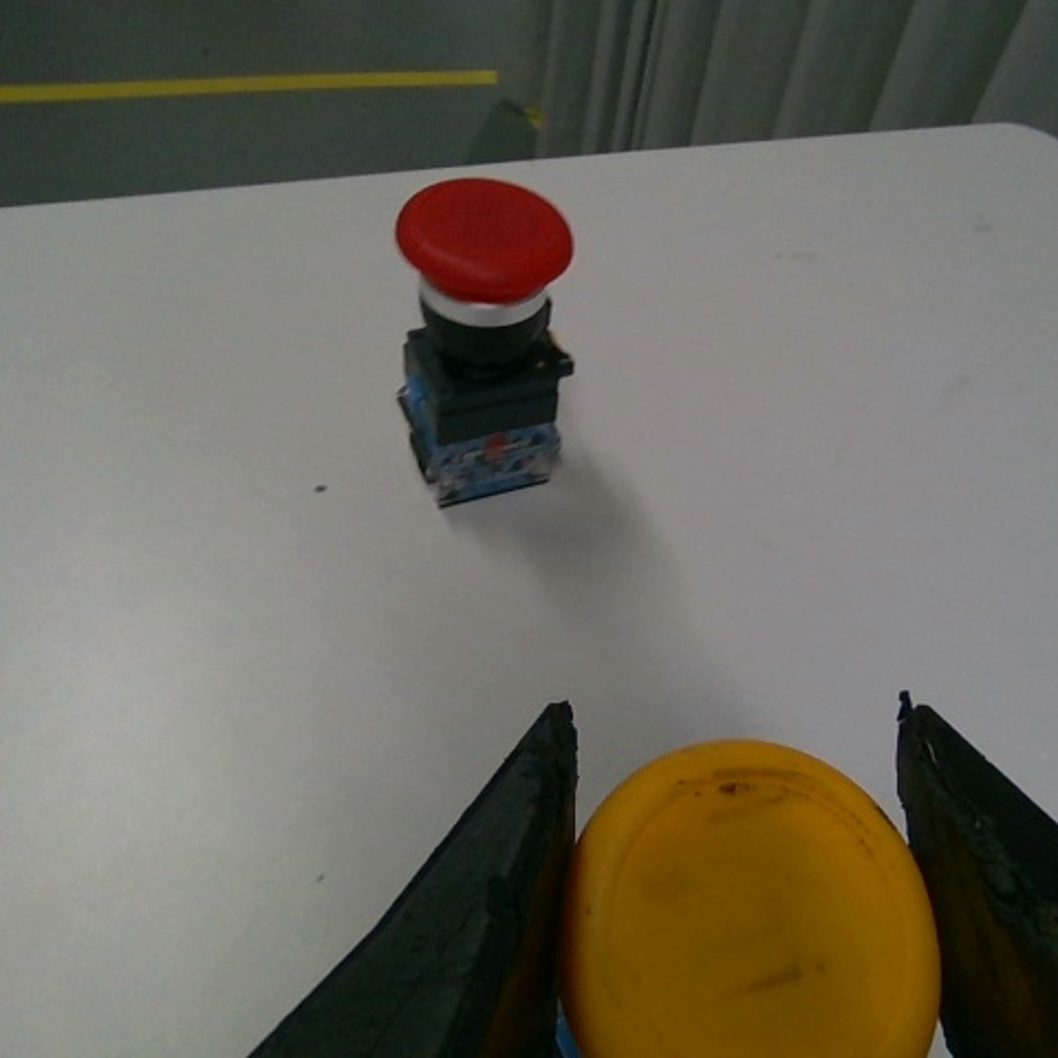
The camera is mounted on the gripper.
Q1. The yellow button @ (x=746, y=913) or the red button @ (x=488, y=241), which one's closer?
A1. The yellow button

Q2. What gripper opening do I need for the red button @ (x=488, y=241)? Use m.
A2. About 0.037 m

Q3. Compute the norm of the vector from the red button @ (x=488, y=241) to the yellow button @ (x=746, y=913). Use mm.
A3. About 151 mm

